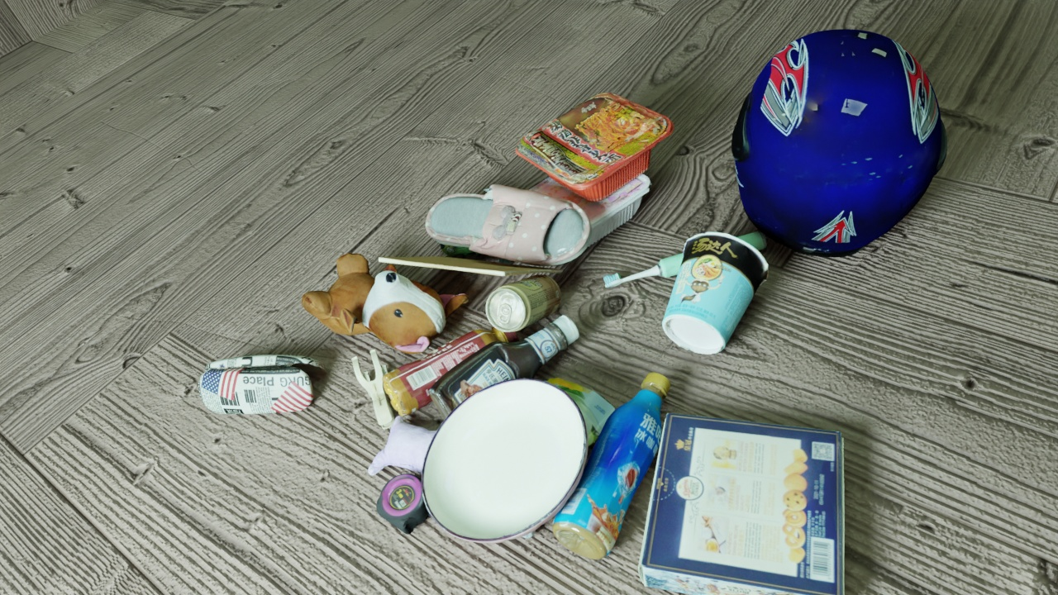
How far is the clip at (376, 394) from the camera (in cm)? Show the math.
Endpoints: (356, 357), (388, 429)
Actual span ≈ 10.0 cm
Span in the image = √((388 - 356)² + (429 - 357)²) = 79 px
Focal length ≈ 760 px
Depth = focal length · actual span / span in the image = 760 · 10.0 / 79 = 96.2 cm
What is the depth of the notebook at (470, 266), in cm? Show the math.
Endpoints: (378, 257), (552, 273)
Actual span ≈ 23.7 cm
Span in the image = √((552 - 378)² + (273 - 257)²) = 175 px
Depth = focal length · actual span / span in the image = 760 · 23.7 / 175 = 102.9 cm
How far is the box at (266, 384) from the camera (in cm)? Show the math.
Endpoints: (199, 384), (312, 384)
Actual span ≈ 15.1 cm
Span in the image = 312 - 199 = 113 px
Depth = focal length · actual span / span in the image = 760 · 15.1 / 113 = 101.6 cm
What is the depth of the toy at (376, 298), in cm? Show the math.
Endpoints: (302, 294), (429, 342)
Actual span ≈ 18.3 cm
Span in the image = √((429 - 302)² + (342 - 294)²) = 136 px
Depth = focal length · actual span / span in the image = 760 · 18.3 / 136 = 102.3 cm
